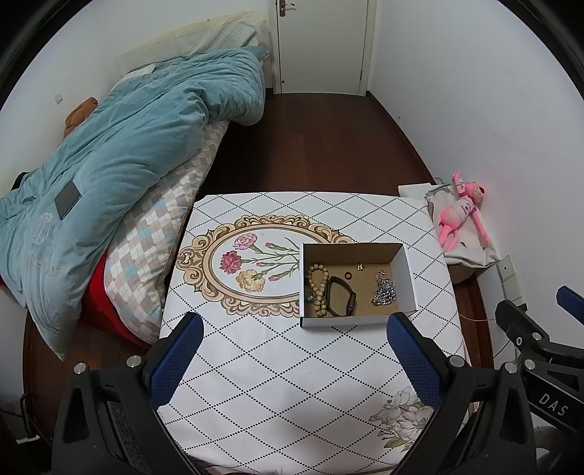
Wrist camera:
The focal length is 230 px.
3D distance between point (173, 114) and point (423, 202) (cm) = 68.5
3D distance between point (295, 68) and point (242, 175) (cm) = 138.9
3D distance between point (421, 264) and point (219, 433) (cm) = 48.8
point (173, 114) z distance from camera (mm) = 445
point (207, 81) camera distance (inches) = 22.3
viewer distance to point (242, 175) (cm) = 117.8
